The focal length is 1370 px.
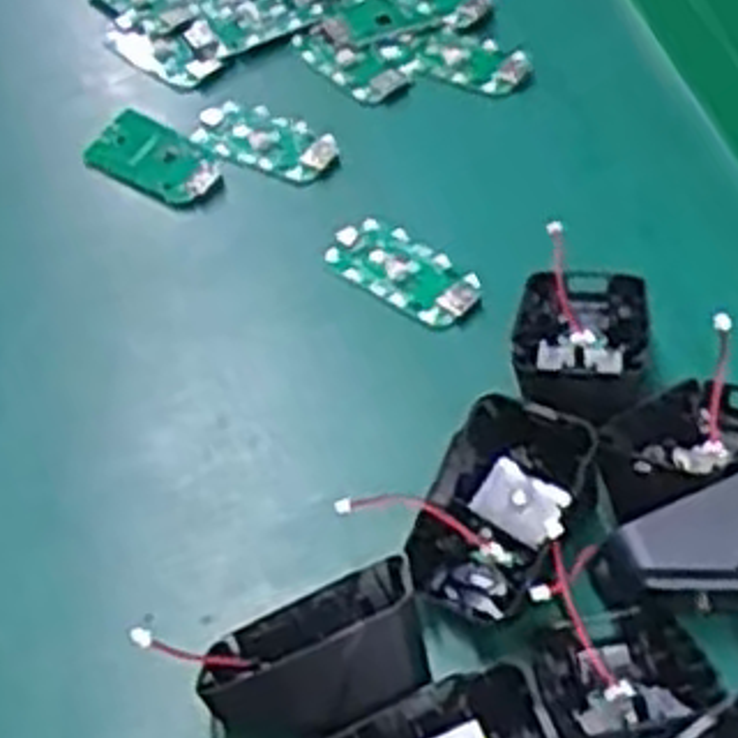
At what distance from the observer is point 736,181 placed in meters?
0.571

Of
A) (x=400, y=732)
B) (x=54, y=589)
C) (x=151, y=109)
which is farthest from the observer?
(x=151, y=109)

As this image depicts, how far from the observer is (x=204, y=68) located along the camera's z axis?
2.014 feet

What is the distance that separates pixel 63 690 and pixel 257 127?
10.75 inches

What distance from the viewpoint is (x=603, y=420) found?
0.447 metres

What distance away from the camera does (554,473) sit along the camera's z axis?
43.8cm

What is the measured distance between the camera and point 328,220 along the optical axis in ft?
1.818

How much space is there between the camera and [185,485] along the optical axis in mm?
471

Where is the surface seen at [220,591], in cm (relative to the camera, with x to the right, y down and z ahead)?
(-4.8, 7.2, 44.4)

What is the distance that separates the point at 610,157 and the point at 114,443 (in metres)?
0.240

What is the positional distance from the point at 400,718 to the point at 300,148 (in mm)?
272

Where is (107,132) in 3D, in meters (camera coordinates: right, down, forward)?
(-0.114, -0.103, 0.586)

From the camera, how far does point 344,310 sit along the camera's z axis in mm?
527

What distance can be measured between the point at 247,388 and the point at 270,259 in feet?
0.217

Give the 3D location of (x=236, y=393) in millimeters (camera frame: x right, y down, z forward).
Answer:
(-48, 9, 498)

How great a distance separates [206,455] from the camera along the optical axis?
47.9cm

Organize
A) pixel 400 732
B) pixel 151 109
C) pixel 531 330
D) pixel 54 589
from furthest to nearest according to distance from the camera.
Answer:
pixel 151 109
pixel 531 330
pixel 54 589
pixel 400 732

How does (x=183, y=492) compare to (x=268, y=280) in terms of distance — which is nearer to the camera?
(x=183, y=492)

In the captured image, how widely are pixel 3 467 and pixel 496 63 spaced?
0.948 feet

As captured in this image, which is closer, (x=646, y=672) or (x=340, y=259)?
(x=646, y=672)

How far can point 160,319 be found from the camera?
0.524m

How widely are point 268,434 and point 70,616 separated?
9.8 cm

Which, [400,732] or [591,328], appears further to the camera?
[591,328]
